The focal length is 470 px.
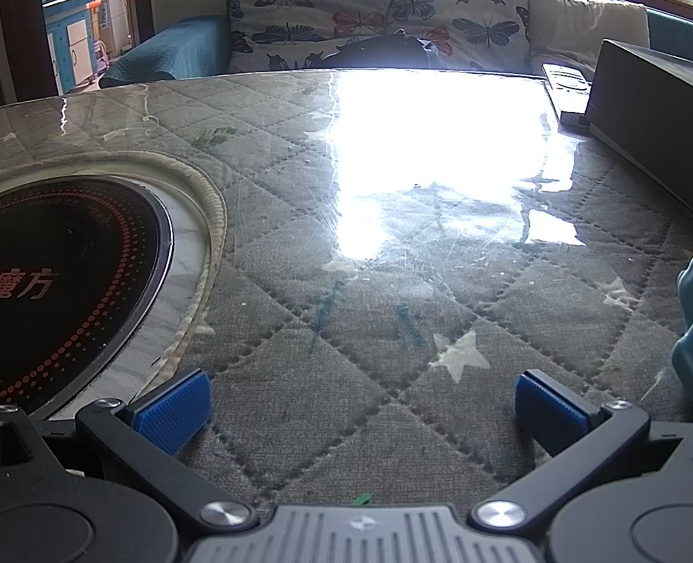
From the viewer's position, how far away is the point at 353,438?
153 mm

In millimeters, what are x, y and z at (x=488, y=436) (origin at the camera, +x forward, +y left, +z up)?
(151, -48, -53)

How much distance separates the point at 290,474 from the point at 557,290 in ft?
0.48

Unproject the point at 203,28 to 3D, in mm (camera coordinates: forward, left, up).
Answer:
(1469, 522, 902)

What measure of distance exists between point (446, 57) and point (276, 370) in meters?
1.71

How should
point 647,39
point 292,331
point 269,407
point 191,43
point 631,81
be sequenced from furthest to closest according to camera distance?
point 647,39, point 191,43, point 631,81, point 292,331, point 269,407

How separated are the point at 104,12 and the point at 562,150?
4422mm

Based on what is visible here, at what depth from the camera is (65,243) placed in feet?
0.83

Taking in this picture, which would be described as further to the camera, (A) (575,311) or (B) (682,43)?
(B) (682,43)

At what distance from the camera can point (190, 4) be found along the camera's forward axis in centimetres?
181.3

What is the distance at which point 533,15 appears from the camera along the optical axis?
1.63 meters

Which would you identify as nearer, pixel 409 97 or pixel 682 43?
pixel 409 97

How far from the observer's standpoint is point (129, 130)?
1.242 feet

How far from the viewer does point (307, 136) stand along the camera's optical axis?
0.35 metres

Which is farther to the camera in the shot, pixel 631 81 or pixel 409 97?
pixel 409 97

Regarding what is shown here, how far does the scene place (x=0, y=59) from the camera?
6.100 feet

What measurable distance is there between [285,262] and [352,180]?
89mm

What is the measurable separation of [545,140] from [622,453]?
33.3 centimetres

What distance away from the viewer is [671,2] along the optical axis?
6.350 ft

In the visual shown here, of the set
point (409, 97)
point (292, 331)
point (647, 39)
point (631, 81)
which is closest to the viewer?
point (292, 331)

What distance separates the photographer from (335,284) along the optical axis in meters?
0.21

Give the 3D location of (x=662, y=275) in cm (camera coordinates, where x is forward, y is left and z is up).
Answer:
(21.5, -17.1, 0.2)

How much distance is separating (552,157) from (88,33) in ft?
12.67
